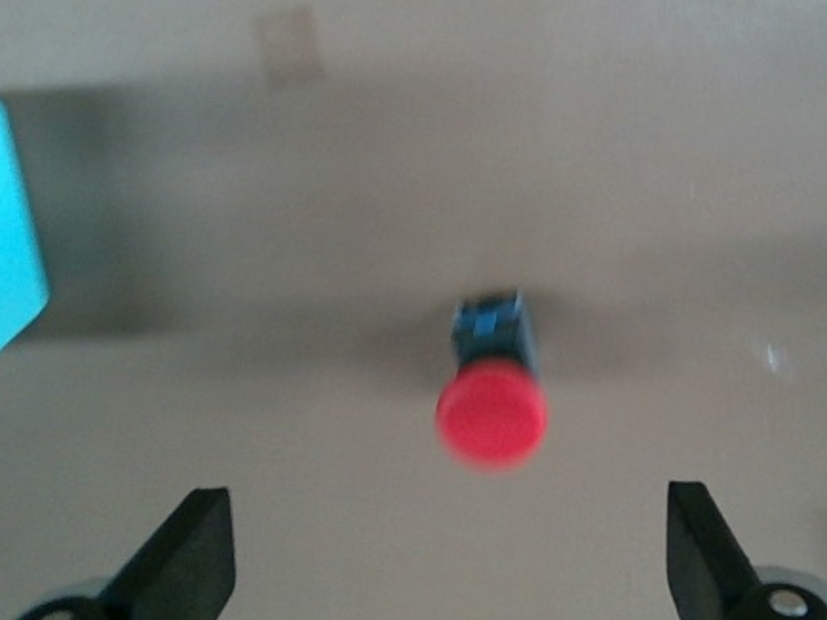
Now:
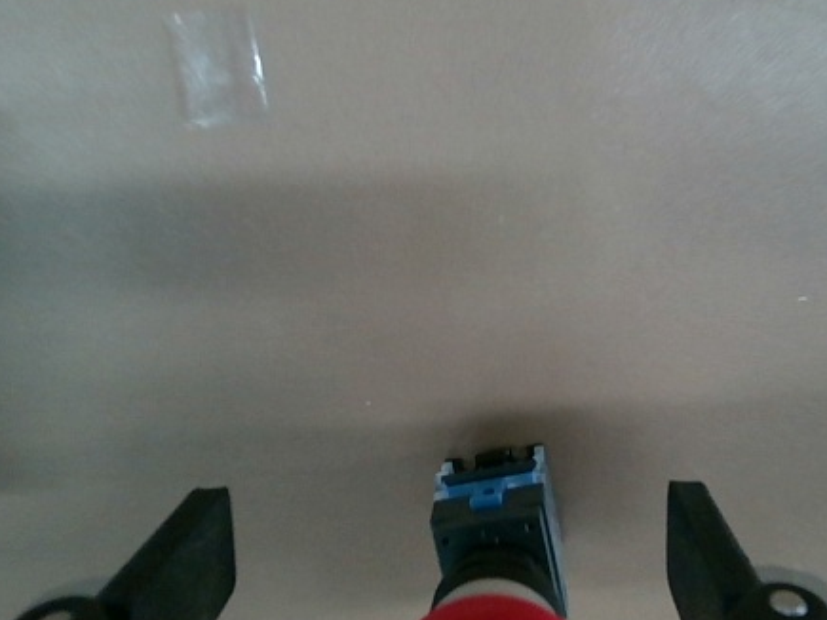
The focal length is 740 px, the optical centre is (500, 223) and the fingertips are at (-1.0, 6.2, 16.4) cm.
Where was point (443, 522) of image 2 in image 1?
[458, 340]
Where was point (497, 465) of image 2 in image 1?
[491, 303]
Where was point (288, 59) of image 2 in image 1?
[337, 42]
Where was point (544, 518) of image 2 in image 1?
[523, 335]
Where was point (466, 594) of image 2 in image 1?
[476, 371]
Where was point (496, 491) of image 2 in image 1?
[490, 324]
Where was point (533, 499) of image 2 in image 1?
[514, 326]
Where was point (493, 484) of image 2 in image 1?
[488, 317]
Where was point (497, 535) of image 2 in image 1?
[492, 346]
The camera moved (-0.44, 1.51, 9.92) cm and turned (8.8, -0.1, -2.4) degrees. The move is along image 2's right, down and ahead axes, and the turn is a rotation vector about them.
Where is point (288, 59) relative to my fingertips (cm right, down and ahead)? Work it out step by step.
Same point in image 1: (337, 42)
Lens distortion: small
Corrected for the turn = (337, 42) rotated by (-8.8, 0.1, 2.4) degrees = (348, 153)
Shift in y = 153 - 59 = 94 px
Pixels from centre = 153 - 223 = -70 px
Depth = (focal length · move down - pixels from centre · move ahead) / shift = (740 · 1.51 - (-70) · 9.92) / 94 = (1117.4 - (-694.4)) / 94 = 1811.8 / 94 = 19.3 cm
Right of the camera = (x - centre x) · depth / focal length = (288 - 500) · 19.3 / 740 = -5.5 cm
Down from the camera = (y - centre y) · depth / focal length = (59 - 223) · 19.3 / 740 = -4.3 cm
From the fingertips = (right, down, depth) - fingertips = (-5.5, -4.3, 19.3) - (-1.0, 6.2, 16.4) = (-4.5, -10.5, 2.9) cm
If I closed now, would that point be between the fingertips? no
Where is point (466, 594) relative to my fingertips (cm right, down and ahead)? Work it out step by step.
Same point in image 1: (476, 371)
Lens distortion: small
Corrected for the turn = (476, 371) rotated by (-8.8, 0.1, 2.4) degrees = (467, 493)
Shift in y = 493 - 594 = -101 px
Pixels from centre = 493 - 223 = 270 px
Depth = (focal length · move down - pixels from centre · move ahead) / shift = (740 · 1.51 - 270 · 9.92) / (-101) = (1117.4 - 2678.4) / (-101) = -1561 / (-101) = 15.5 cm
Right of the camera = (x - centre x) · depth / focal length = (466 - 500) · 15.5 / 740 = -0.7 cm
Down from the camera = (y - centre y) · depth / focal length = (594 - 223) · 15.5 / 740 = 7.8 cm
From the fingertips = (right, down, depth) - fingertips = (-0.7, 7.8, 15.5) - (-1.0, 6.2, 16.4) = (0.3, 1.6, -0.9) cm
If I closed now, would that point be between the fingertips? maybe
